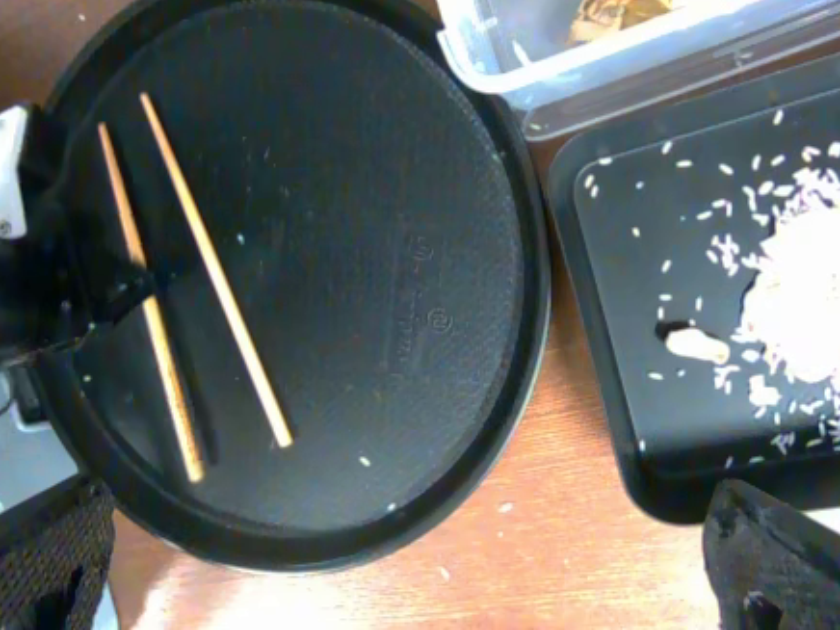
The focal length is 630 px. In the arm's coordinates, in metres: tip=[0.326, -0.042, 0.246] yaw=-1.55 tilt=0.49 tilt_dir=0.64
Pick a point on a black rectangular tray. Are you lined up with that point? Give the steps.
Black rectangular tray: pixel (686, 428)
Going straight down, the gripper lands at: (544, 335)
Offset right in the image ~ 0.070 m
Offset up in the image ~ -0.047 m
Image right, in the arm's axes = (cos(yaw), sin(yaw)) = (cos(-1.55), sin(-1.55)) = (0.021, -1.000)
Image up, in the arm's axes = (-sin(yaw), cos(yaw)) = (1.000, 0.021)
Move = offset right * image right + offset up * image up = 0.070 * (0.021, -1.000) + (-0.047) * (1.000, 0.021) = (-0.046, -0.071) m
Goal = tip + move = (0.326, -0.042) + (-0.046, -0.071) = (0.280, -0.113) m
Distance to move = sqrt((-0.046)**2 + (-0.071)**2) = 0.085 m
Lined up (within 0.02 m)? 0.085 >= 0.02, so no
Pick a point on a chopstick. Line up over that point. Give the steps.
Chopstick: pixel (207, 251)
Going straight down, the gripper lands at: (544, 335)
Offset right in the image ~ -0.211 m
Offset up in the image ~ 0.043 m
Image right, in the arm's axes = (cos(yaw), sin(yaw)) = (cos(-1.55), sin(-1.55)) = (0.021, -1.000)
Image up, in the arm's axes = (-sin(yaw), cos(yaw)) = (1.000, 0.021)
Move = offset right * image right + offset up * image up = -0.211 * (0.021, -1.000) + 0.043 * (1.000, 0.021) = (0.039, 0.212) m
Goal = tip + move = (0.326, -0.042) + (0.039, 0.212) = (0.365, 0.170) m
Distance to move = sqrt(0.039**2 + 0.212**2) = 0.216 m
Lined up already (within 0.02 m)? 0.216 >= 0.02, so no
